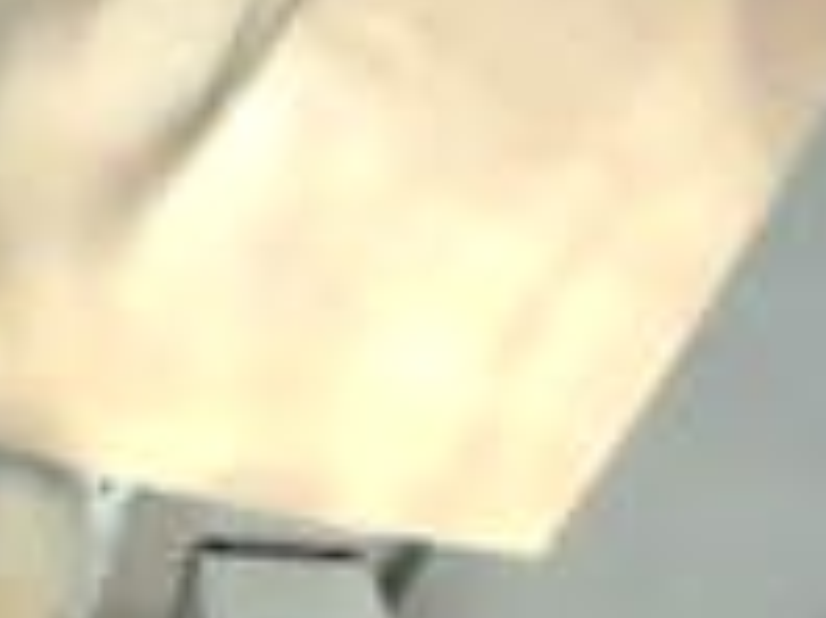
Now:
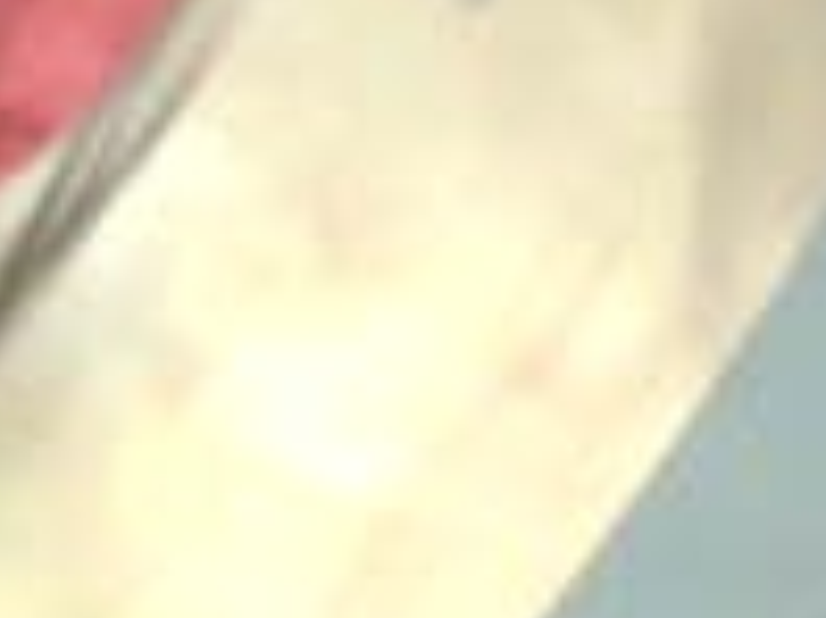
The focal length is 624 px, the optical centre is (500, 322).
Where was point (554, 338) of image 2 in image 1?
[620, 123]
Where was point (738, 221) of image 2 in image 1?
[780, 29]
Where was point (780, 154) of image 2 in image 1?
out of view
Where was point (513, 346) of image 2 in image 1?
[584, 127]
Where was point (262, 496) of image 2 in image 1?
[389, 248]
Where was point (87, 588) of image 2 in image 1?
[252, 328]
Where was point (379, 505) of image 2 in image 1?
[484, 265]
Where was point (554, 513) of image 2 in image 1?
[640, 297]
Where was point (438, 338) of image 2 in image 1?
[520, 116]
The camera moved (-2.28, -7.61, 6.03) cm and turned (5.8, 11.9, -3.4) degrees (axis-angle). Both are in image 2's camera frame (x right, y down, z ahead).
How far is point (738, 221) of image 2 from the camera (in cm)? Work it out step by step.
Same point in image 1: (780, 29)
Lens distortion: too large to triangulate
Estimated depth ~ 31.2 cm
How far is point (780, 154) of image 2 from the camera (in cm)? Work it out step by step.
Same point in image 1: out of view, so can't triangulate
Estimated depth ~ 31.1 cm
